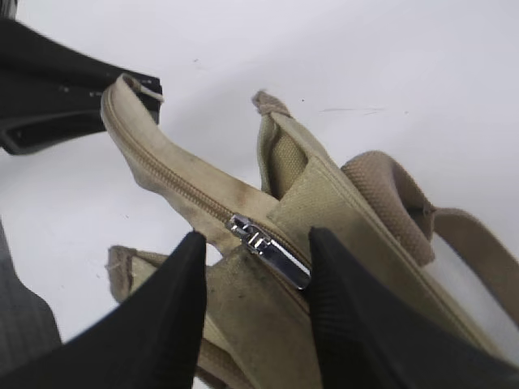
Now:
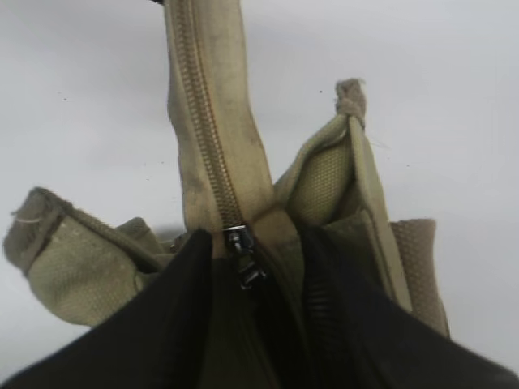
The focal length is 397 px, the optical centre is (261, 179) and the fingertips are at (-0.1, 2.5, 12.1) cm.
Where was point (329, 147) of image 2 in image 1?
[275, 139]
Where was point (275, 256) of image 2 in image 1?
[269, 225]
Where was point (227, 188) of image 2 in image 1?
[211, 203]
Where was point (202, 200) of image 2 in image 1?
[201, 218]
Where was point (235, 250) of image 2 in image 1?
[239, 233]
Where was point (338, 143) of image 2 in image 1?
[279, 134]
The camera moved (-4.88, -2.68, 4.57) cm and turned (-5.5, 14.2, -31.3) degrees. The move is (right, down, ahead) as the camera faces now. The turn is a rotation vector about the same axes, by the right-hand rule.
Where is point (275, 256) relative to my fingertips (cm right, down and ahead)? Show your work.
Match in image 1: (269, 225)
Lens distortion: small
With the camera's turn undone = (269, 225) rotated by (5.5, -14.2, 31.3) degrees = (158, 160)
Disparity in x = 158 - 275 = -117 px
Pixels from centre = 158 - 261 = -103 px
Depth = (focal length × move right - pixels from centre × move ahead) / disparity = (397 × (-4.88) - (-103) × 4.57) / (-117) = (-1937.36 - (-470.71)) / (-117) = -1466.65 / (-117) = 12.5 cm
Right of the camera = (x - centre x) × depth / focal length = (275 - 261) × 12.5 / 397 = 0.4 cm
Down from the camera = (y - centre y) × depth / focal length = (256 - 179) × 12.5 / 397 = 2.4 cm
Offset = (right, down, depth) - fingertips = (0.4, 2.4, 12.5) - (-0.1, 2.5, 12.1) = (0.5, -0.1, 0.4) cm
Between the fingers? yes
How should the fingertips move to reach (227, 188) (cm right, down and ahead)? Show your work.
Match in image 1: (211, 203)
Lens distortion: small
With the camera's turn undone = (211, 203) rotated by (5.5, -14.2, 31.3) degrees = (115, 108)
Disparity in x = 115 - 227 = -112 px
Pixels from centre = 115 - 261 = -146 px
Depth = (focal length × move right - pixels from centre × move ahead) / disparity = (397 × (-4.88) - (-146) × 4.57) / (-112) = (-1937.36 - (-667.22)) / (-112) = -1270.14 / (-112) = 11.3 cm
Right of the camera = (x - centre x) × depth / focal length = (227 - 261) × 11.3 / 397 = -1.0 cm
Down from the camera = (y - centre y) × depth / focal length = (188 - 179) × 11.3 / 397 = 0.3 cm
Offset = (right, down, depth) - fingertips = (-1.0, 0.3, 11.3) - (-0.1, 2.5, 12.1) = (-0.9, -2.2, -0.8) cm
Between the fingers? no
